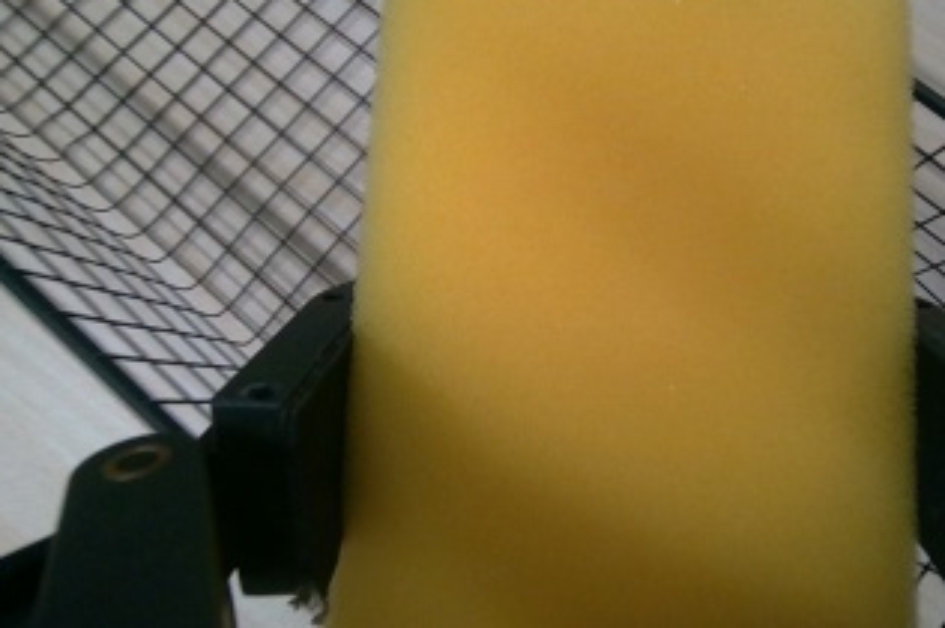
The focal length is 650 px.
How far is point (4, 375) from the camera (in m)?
0.200
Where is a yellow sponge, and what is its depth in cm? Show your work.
Location: (632, 414)
Endpoints: (360, 276), (907, 276)
Apparent size = 907 - 360 = 547 px
Actual size ≈ 6.4 cm
Distance = focal length × actual size / apparent size = 650 × 6.4 / 547 = 7.6 cm
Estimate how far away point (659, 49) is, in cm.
7.6
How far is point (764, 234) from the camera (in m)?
0.075
